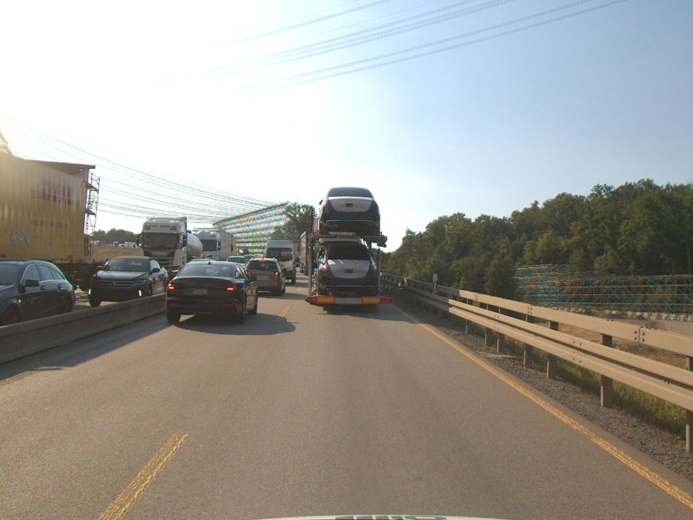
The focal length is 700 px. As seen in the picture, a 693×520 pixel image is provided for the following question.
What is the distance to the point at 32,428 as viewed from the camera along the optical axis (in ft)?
20.9

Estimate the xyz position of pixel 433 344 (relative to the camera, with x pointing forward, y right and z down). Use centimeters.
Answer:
(1333, 167, 153)

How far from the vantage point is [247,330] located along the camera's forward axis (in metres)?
15.4

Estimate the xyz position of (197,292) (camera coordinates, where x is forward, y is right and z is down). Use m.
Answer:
(16.00, -3.40, 0.71)

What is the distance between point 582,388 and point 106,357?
7.02 m

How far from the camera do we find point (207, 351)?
1177cm

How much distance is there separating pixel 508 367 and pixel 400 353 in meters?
2.04

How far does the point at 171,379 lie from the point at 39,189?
13.2m

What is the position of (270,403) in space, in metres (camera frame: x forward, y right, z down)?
(7.51, -0.81, 1.47)

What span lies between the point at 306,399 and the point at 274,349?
4330 mm

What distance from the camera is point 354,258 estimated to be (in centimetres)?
2118

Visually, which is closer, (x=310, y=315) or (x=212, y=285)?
(x=212, y=285)

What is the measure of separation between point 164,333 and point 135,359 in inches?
151

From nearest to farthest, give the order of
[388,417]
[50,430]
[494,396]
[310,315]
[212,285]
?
[50,430] → [388,417] → [494,396] → [212,285] → [310,315]

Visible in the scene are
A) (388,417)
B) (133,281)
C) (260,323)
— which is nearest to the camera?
(388,417)

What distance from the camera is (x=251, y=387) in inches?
334

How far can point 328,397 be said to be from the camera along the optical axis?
8.07 meters

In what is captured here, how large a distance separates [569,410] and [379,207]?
18265 millimetres

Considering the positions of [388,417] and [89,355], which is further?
[89,355]

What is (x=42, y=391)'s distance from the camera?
8015 millimetres

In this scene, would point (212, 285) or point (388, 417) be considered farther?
point (212, 285)

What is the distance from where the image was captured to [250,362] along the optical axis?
10.5 m

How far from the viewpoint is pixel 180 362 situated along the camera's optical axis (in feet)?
34.1
